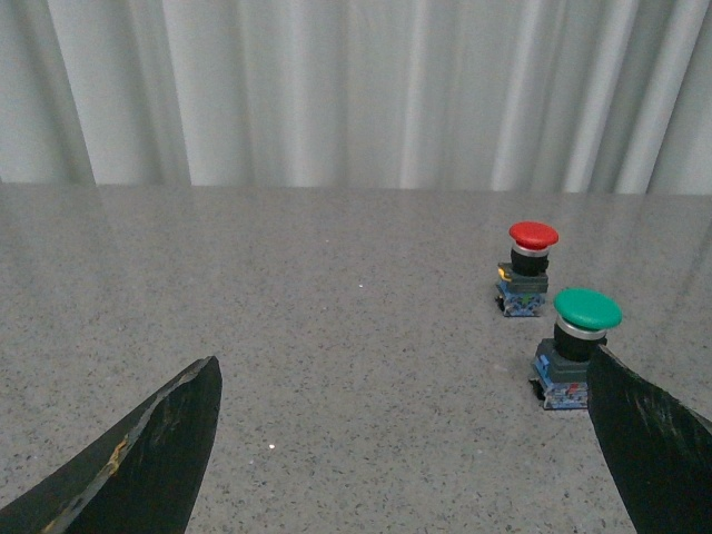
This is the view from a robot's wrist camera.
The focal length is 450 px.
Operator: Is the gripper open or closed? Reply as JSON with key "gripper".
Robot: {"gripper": "open"}
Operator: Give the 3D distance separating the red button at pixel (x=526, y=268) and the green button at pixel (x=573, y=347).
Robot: approx 0.106 m
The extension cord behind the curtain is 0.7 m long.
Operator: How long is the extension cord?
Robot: 0.7 m
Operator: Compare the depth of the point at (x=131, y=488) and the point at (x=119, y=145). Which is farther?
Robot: My answer is the point at (x=119, y=145).
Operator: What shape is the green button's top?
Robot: round, like a mushroom cap
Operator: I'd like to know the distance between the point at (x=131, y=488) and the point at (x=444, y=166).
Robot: Somewhere around 0.676 m.
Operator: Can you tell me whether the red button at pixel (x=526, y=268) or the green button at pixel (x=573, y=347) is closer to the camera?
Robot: The green button is the nearer one.
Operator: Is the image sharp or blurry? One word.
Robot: sharp
